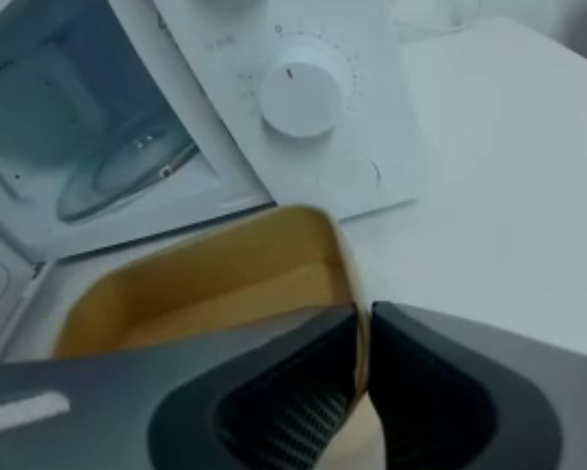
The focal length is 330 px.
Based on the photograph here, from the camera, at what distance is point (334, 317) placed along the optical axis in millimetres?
104

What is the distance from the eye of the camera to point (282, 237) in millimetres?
162

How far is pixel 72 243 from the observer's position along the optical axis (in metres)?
0.34

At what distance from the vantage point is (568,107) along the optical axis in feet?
0.70

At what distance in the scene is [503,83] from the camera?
264 mm

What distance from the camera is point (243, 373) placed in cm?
7.9

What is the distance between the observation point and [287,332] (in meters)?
0.10

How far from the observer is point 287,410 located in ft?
0.30

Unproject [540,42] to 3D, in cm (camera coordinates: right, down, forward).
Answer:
(29.8, -22.7, 27.7)
